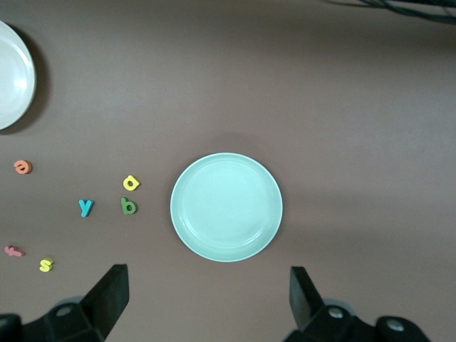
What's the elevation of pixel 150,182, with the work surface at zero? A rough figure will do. 0 centimeters.
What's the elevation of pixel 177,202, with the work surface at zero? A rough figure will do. 2 centimeters.
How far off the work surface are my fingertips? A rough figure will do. 35 centimeters.
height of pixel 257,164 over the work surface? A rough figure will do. 2 centimeters.
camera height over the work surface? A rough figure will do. 50 centimeters.
